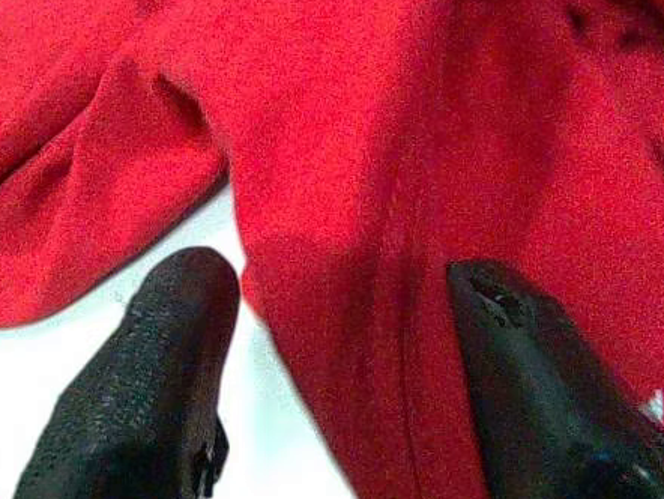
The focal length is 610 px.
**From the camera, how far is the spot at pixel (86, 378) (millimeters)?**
About 66 millimeters from the camera.

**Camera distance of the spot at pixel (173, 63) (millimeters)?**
It's 145 millimeters away.

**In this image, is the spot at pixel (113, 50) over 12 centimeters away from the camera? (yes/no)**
Yes.

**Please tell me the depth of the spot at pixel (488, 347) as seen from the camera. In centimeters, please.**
Roughly 8.2 centimeters.

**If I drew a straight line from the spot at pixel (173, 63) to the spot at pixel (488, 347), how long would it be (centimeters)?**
Somewhere around 10.4 centimeters.

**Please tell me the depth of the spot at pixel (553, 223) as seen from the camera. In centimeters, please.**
Close to 11.9 centimeters.

